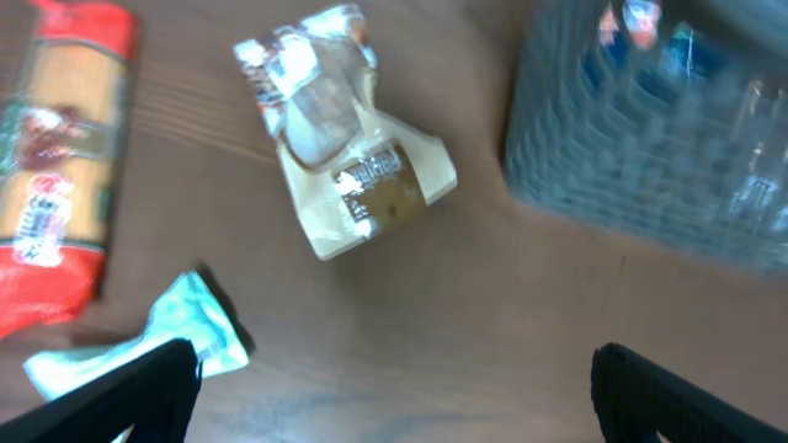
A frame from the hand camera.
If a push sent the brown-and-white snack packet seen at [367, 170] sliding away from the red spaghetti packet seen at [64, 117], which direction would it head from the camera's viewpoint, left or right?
Right.
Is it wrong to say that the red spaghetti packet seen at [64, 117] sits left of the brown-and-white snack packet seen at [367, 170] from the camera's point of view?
No.
